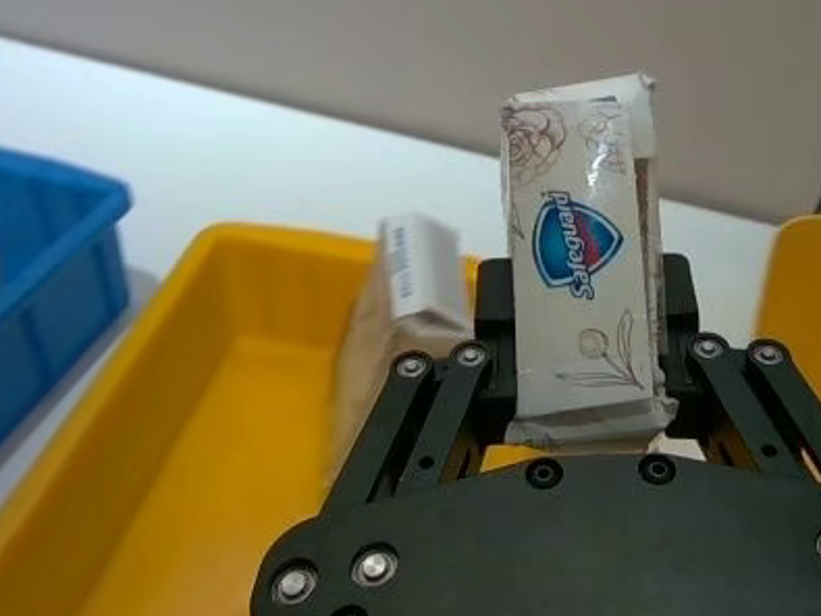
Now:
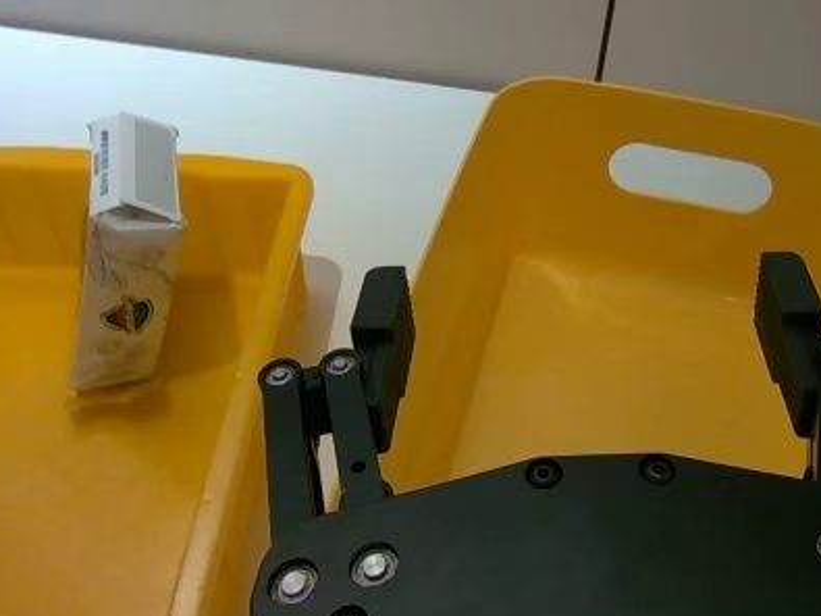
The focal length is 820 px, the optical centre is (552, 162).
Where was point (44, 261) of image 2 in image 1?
[296, 339]
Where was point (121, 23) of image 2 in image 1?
[358, 105]
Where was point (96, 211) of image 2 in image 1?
[396, 311]
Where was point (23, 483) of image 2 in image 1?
hidden
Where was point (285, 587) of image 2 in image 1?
on the gripper
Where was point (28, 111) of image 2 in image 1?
[275, 183]
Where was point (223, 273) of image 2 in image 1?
hidden
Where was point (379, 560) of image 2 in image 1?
on the gripper
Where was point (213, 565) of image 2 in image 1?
out of view
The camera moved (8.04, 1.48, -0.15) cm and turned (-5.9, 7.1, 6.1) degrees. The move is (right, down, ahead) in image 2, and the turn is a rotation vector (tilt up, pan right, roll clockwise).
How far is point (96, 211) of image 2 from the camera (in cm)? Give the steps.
Same point in image 1: (396, 311)
Lens distortion: small
Without the rotation = (396, 311) rotated by (5.9, -7.1, -6.1) degrees = (304, 250)
Disparity in x = 304 − 96 = 208 px
Pixels from centre = 304 − 552 = -248 px
Depth = (focal length × move right − pixels from centre × move ahead) ÷ disparity = (820 × 8.04 − (-248) × (-0.15)) ÷ 208 = (6592.8 − 37.2) ÷ 208 = 6555.6 ÷ 208 = 31.5 cm
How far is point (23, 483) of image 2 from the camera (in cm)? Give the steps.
Same point in image 1: hidden, so can't triangulate
Depth ≈ 32.9 cm
